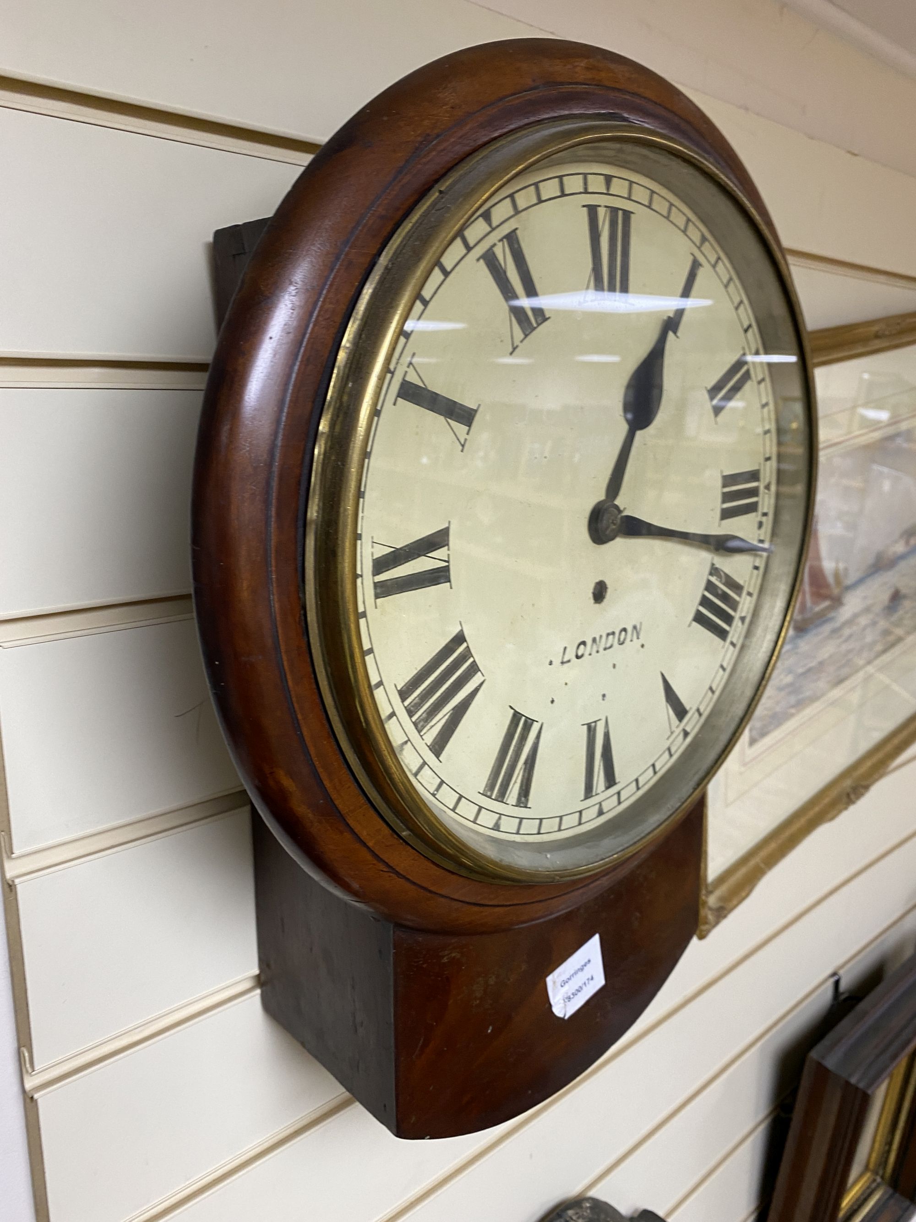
Prompt: Camera-wise, the round clock bezel or the convex glass over dial at (557,504), which is closer? Format: JSON
Response: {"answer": "round clock bezel"}

Prompt: How much length does the mahogany clock case at (332,853) have? Give it in inches. Round it. Format: JSON
Response: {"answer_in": 18}

Prompt: What's the depth to the mahogany clock case at (332,853)? Give it in inches. Round it. Format: JSON
Response: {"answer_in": 21}

